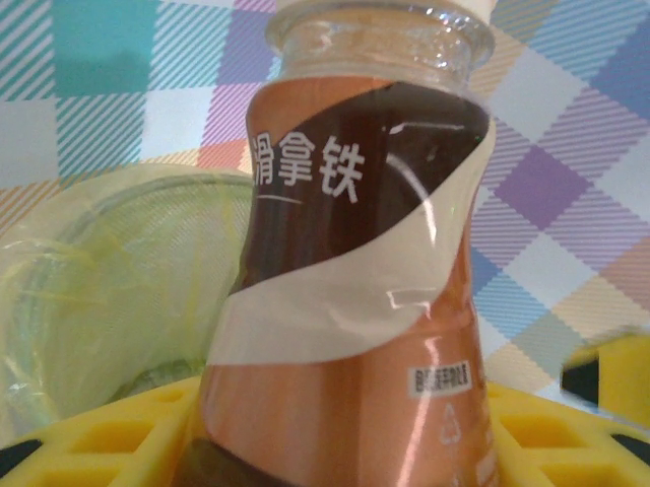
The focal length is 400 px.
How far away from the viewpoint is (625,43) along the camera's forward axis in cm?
44.8

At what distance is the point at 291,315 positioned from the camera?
6.0cm

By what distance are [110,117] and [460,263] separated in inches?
16.53

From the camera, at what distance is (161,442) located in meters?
0.063

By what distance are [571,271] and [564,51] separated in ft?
0.954

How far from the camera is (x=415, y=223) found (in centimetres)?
6.1

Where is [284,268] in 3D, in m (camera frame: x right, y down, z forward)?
(-0.005, 0.004, 0.062)

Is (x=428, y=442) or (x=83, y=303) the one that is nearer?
(x=428, y=442)

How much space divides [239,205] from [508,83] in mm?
421

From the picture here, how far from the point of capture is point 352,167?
0.200ft

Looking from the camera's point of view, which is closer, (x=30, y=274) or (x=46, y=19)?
(x=30, y=274)

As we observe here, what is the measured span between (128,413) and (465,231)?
67 millimetres

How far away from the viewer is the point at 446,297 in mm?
61

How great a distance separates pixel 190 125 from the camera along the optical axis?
48.0cm

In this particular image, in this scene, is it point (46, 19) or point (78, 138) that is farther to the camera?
point (78, 138)

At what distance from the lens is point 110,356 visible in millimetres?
349

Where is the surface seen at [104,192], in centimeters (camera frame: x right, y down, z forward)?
(-13.3, -3.3, 24.6)

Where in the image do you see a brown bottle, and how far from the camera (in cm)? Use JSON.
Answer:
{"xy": [355, 283], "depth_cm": 5.9}
